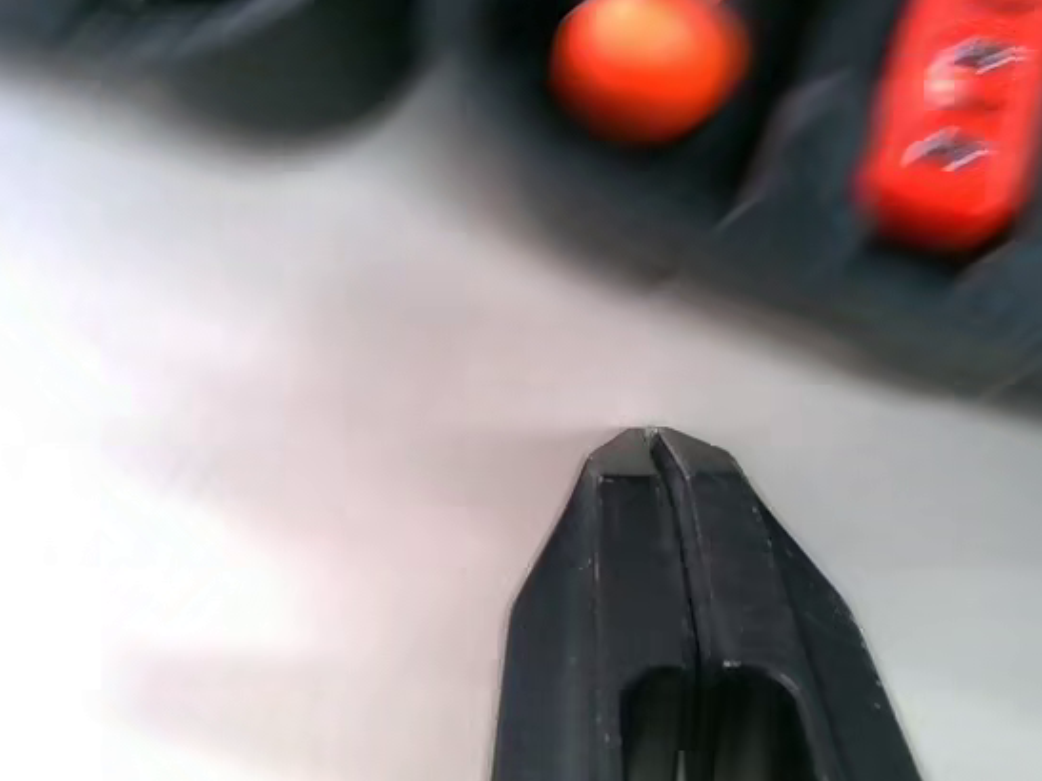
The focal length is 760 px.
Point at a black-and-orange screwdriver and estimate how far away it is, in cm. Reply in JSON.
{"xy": [654, 42], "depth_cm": 9.2}
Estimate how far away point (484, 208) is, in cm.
11.0
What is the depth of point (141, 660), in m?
0.097
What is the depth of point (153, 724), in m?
0.094
